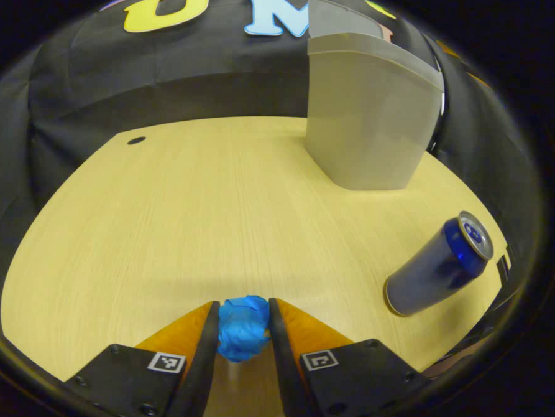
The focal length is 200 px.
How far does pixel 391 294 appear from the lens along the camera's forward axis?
16.0 cm

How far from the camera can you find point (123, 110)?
0.463m

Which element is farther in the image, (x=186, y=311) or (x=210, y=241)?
(x=210, y=241)

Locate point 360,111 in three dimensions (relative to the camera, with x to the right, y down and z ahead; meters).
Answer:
(0.119, -0.149, 0.226)

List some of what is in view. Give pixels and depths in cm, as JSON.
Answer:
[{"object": "wooden counter", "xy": [167, 224], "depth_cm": 21.2}]

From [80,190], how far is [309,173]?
439 millimetres

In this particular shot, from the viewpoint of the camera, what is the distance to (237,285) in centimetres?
16.7

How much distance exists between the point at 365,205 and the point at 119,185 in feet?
1.341

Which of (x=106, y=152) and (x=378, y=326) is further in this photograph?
(x=106, y=152)

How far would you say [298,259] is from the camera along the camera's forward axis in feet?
0.654

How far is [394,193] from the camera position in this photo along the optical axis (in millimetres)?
329

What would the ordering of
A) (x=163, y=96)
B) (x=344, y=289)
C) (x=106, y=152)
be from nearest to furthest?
(x=344, y=289) < (x=106, y=152) < (x=163, y=96)

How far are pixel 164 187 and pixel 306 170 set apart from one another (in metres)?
0.241

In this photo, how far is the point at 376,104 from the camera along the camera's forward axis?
0.671 ft

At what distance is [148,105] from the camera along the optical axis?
0.492 m

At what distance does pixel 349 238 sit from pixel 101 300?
29.1cm

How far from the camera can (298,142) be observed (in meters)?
0.451

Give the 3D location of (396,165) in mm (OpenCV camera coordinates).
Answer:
(204, -83, 287)
